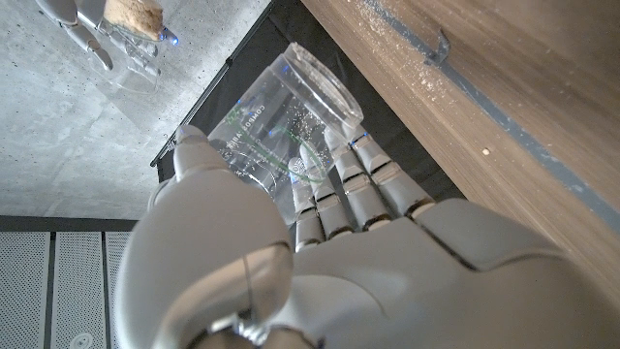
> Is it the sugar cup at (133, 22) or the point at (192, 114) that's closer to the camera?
the sugar cup at (133, 22)
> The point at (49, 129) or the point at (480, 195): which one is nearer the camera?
the point at (480, 195)
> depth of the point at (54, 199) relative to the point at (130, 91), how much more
21.0 centimeters
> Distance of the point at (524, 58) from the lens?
12.1 centimeters
